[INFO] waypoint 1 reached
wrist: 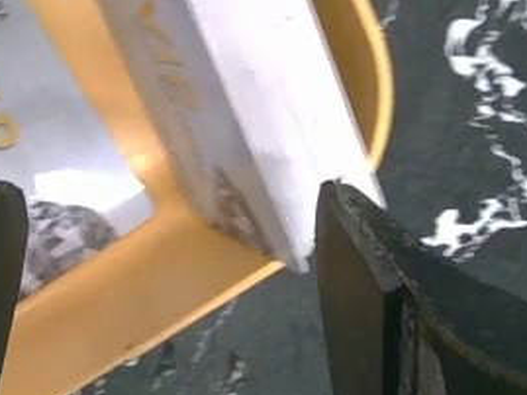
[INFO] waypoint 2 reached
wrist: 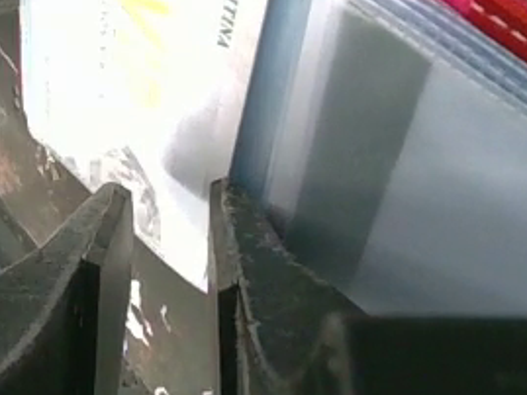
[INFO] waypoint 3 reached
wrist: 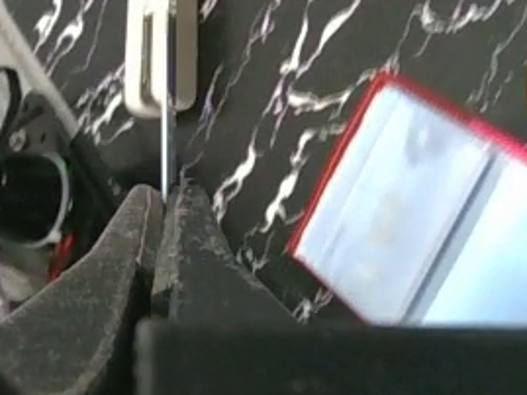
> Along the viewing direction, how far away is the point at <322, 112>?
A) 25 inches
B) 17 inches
B) 17 inches
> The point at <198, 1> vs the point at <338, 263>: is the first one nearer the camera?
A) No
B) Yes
A) No
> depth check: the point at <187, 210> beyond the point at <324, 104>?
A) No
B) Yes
A) No
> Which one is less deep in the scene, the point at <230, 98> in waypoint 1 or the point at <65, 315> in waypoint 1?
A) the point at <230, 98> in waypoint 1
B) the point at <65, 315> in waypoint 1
A) the point at <230, 98> in waypoint 1
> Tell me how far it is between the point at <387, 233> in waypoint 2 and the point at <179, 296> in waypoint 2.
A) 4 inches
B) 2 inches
A) 4 inches
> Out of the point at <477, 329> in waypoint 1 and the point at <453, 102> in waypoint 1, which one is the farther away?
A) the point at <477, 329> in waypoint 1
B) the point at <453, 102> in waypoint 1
B) the point at <453, 102> in waypoint 1
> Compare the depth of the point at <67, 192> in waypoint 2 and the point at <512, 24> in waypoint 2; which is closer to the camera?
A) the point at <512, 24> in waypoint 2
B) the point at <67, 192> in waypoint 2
A) the point at <512, 24> in waypoint 2
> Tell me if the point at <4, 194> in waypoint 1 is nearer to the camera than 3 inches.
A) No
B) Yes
A) No
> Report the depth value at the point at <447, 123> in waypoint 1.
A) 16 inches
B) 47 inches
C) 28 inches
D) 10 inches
D) 10 inches
